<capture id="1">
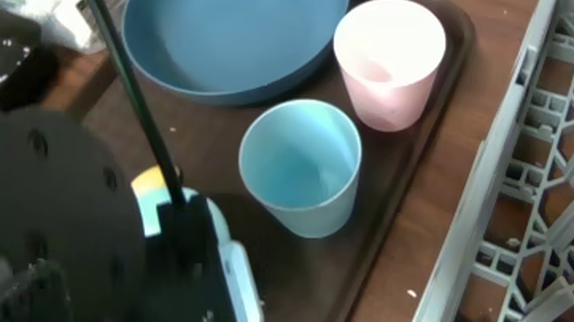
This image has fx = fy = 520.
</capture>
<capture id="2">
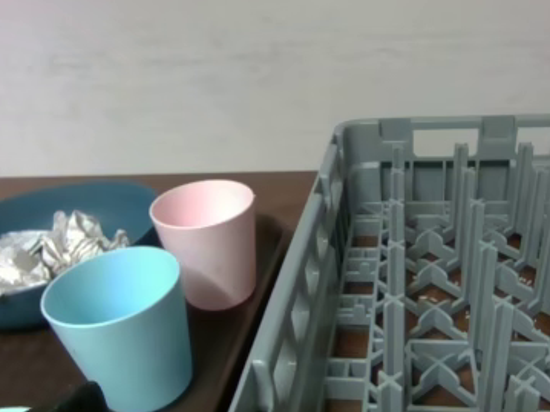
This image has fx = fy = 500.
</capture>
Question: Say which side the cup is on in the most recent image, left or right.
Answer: left

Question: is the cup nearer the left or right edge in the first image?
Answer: right

